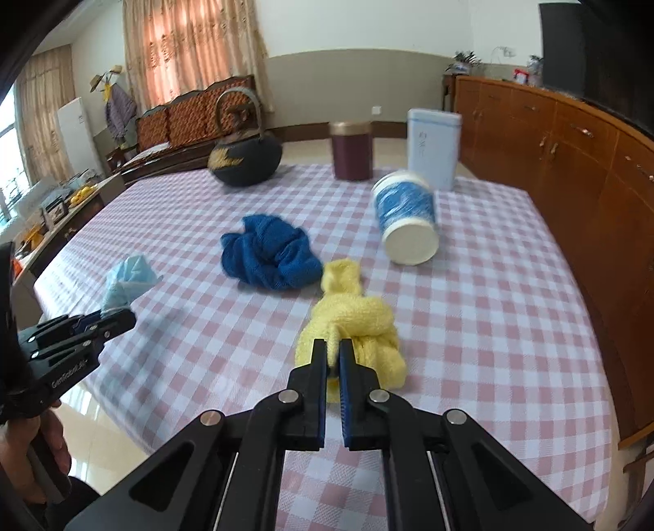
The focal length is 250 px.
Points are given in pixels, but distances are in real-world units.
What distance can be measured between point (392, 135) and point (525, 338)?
8.519ft

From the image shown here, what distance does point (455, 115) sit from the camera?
27.8 centimetres

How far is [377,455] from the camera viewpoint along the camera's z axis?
0.125 m

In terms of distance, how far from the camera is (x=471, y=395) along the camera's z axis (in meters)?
0.142

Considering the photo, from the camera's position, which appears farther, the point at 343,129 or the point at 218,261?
the point at 343,129

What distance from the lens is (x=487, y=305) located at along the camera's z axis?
0.195m

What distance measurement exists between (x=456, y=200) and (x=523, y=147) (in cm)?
113.7

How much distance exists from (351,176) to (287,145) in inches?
90.01

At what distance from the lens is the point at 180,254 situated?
0.296 metres

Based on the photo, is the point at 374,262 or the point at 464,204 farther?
the point at 464,204

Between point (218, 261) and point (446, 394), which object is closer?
point (446, 394)

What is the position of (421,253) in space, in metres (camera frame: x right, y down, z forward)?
(0.085, -0.026, 0.223)

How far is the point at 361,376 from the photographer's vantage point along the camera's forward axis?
9.5cm

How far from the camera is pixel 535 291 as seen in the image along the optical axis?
7.72 inches

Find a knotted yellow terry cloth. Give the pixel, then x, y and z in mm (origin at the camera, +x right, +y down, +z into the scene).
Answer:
(352, 327), at (13, 26, 143)

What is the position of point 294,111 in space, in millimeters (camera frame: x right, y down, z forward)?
(-359, -1708, 2081)

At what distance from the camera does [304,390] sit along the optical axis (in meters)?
0.087

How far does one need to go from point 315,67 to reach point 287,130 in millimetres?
748
